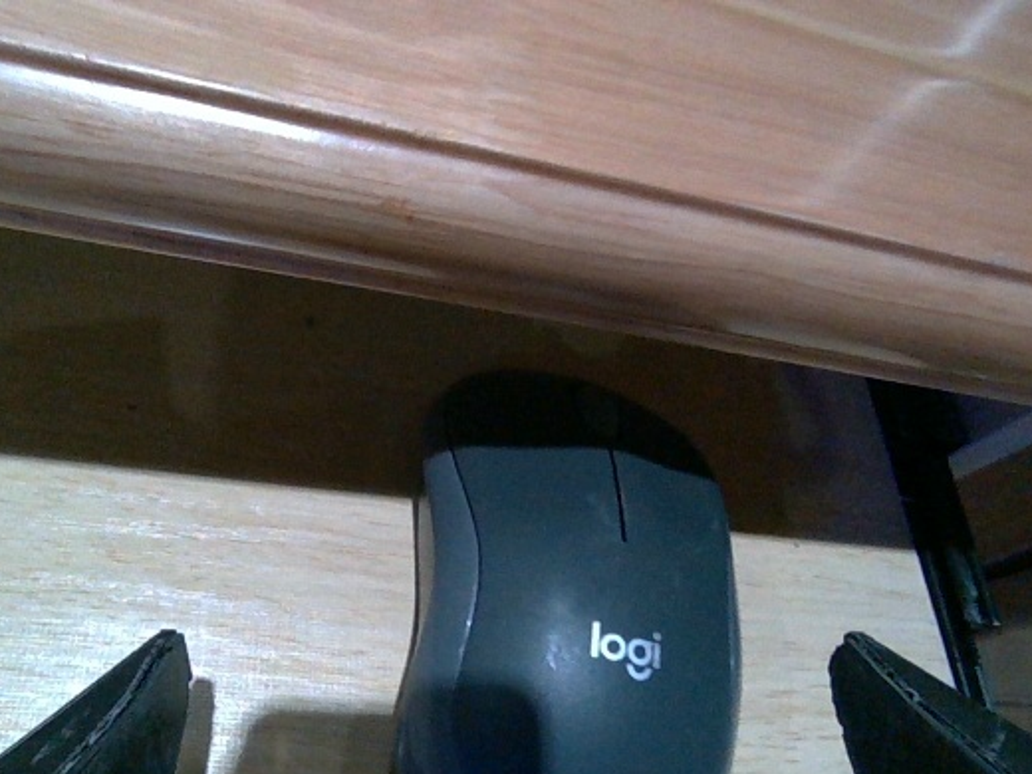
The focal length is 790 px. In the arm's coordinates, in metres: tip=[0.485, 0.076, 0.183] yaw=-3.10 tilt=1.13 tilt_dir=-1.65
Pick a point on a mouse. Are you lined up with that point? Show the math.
Mouse: pixel (568, 657)
Spot straight below the gripper: (468, 699)
Error right in the image: about 0.014 m
Error up in the image: about 0.006 m
Image right, in the arm's axes = (cos(yaw), sin(yaw)) = (cos(-3.10), sin(-3.10)) = (-0.999, -0.042)
Image up, in the arm's axes = (-sin(yaw), cos(yaw)) = (0.042, -0.999)
Move = error right * image right + error up * image up = 0.014 * (-0.999, -0.042) + 0.006 * (0.042, -0.999) = (-0.014, -0.007) m
Target = tip + move = (0.485, 0.076) + (-0.014, -0.007) = (0.471, 0.069) m
Length of the move = sqrt((-0.014)^2 + (-0.007)^2) = 0.016 m
Lined up (within 0.02 m)? 0.016 < 0.02, so yes
